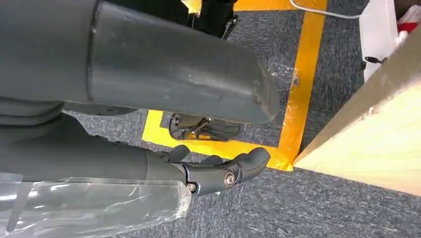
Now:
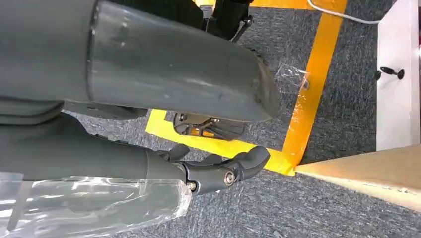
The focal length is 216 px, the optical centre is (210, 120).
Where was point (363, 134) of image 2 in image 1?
hidden
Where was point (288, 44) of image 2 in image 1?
[276, 44]
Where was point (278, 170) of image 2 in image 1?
[276, 166]
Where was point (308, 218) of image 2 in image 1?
[310, 212]
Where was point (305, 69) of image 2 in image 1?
[293, 65]
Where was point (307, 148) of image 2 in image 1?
[302, 142]
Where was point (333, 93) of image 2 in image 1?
[323, 87]
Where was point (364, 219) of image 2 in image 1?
[365, 208]
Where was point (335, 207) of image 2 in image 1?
[335, 198]
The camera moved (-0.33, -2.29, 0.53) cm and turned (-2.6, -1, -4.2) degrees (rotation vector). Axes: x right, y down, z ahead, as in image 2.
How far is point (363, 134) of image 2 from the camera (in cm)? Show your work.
In image 1: hidden, so can't triangulate
Estimated depth ≈ 55.1 cm
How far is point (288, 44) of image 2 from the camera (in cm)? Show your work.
In image 1: (276, 44)
Lens distortion: small
With the camera's turn undone = (276, 44) rotated by (2.6, 1, 4.2) degrees = (287, 38)
Parallax in y = 38 - 44 = -6 px, too small to triangulate
Estimated depth ≈ 65.2 cm
